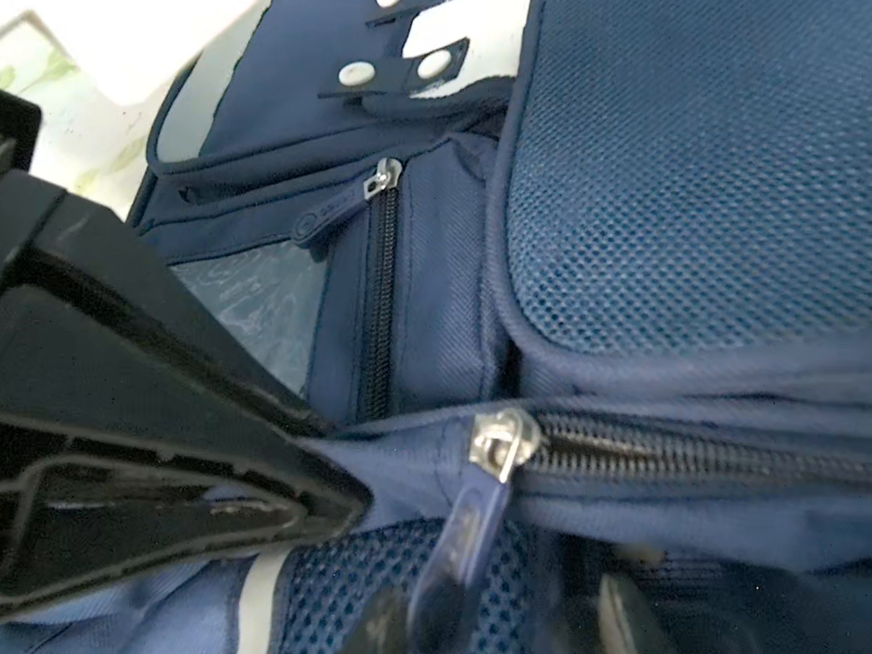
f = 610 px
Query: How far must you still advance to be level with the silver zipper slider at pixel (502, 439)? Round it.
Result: 2 centimetres
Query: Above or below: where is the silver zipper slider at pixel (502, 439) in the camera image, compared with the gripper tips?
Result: above
